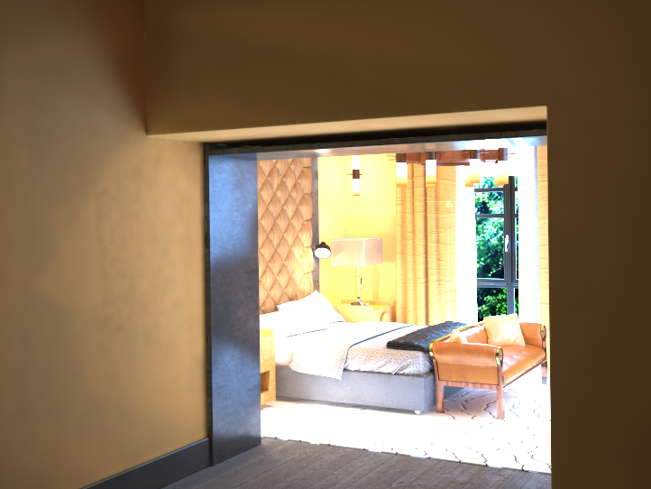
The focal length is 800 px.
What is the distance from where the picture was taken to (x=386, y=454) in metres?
5.68

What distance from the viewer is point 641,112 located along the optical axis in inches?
140

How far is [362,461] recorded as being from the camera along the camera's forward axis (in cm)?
553

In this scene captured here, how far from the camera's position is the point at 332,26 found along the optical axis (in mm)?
4324

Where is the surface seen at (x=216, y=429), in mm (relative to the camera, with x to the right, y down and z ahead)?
(-740, 1267, 5560)

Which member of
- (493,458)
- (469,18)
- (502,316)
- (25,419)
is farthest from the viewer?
(502,316)

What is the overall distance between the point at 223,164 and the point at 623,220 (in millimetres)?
2913

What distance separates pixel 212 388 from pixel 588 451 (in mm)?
2681

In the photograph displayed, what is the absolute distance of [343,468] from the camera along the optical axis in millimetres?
5389

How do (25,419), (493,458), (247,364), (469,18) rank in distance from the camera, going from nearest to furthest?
(469,18)
(25,419)
(493,458)
(247,364)

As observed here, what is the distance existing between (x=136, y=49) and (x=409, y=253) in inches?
192

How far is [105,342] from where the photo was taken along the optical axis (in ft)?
15.5

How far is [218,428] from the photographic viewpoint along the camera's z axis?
5.58m

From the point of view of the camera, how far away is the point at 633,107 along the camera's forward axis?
3.57 meters

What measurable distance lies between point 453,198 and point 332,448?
154 inches

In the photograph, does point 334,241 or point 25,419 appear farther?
point 334,241

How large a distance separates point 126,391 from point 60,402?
0.50 m

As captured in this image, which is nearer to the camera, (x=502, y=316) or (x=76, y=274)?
(x=76, y=274)

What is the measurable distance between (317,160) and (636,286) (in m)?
5.83

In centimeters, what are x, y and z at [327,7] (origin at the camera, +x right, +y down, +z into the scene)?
(1, -129, 433)

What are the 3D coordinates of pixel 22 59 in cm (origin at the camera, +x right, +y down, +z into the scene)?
(-156, -95, 418)

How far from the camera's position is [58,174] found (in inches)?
173
